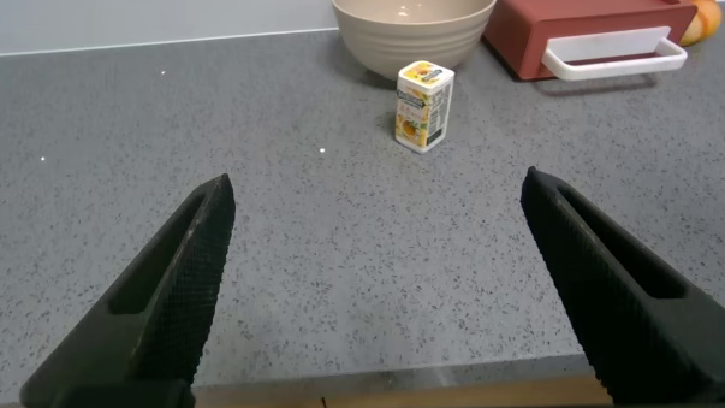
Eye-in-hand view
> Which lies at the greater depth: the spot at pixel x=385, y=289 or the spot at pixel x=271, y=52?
the spot at pixel x=271, y=52
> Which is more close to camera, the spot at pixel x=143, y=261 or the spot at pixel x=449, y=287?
the spot at pixel x=143, y=261
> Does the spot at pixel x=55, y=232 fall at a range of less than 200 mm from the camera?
no
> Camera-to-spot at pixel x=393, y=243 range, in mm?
328 mm
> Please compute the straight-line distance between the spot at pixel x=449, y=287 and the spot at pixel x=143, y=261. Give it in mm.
249 mm
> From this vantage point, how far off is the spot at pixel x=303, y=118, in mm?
462 mm
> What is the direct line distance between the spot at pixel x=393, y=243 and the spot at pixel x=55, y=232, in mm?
308 mm
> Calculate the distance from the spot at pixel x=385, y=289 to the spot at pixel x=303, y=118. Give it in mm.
251 mm
